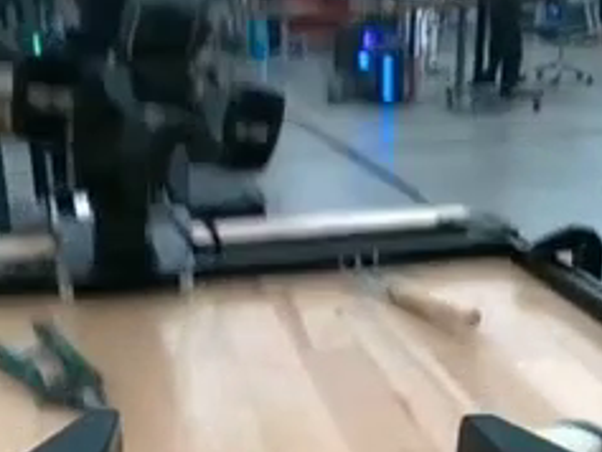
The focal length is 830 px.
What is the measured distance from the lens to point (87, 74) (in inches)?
21.53

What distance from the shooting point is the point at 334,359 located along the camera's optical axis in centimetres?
59.9

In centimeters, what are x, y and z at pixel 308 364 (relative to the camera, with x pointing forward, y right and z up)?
(58.9, 0.5, -10.0)

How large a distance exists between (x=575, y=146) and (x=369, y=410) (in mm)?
5114

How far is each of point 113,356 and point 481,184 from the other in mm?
4168

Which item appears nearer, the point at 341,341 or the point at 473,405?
the point at 473,405

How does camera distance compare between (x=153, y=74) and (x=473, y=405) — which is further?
(x=153, y=74)

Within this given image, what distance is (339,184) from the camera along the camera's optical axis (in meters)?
4.522

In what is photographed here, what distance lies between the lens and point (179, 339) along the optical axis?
63.5 cm

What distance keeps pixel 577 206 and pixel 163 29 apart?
13.198 ft

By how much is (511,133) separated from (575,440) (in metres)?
5.339

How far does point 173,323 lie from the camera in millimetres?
663

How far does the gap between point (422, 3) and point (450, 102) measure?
2.290 feet

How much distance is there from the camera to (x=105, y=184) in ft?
2.347

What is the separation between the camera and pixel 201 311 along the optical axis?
69.3cm

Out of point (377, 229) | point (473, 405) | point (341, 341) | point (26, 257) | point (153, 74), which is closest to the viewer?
point (473, 405)

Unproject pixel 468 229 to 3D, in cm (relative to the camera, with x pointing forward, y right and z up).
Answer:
(84.8, 16.5, -0.6)

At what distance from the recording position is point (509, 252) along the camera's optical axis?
2.672 ft

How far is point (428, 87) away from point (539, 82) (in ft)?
2.436

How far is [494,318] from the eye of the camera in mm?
672

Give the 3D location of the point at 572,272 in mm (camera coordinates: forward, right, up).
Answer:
(735, 233, -42)

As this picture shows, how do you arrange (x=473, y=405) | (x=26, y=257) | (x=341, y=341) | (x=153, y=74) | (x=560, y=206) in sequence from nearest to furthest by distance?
(x=473, y=405)
(x=153, y=74)
(x=341, y=341)
(x=26, y=257)
(x=560, y=206)

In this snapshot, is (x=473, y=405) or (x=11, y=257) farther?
(x=11, y=257)
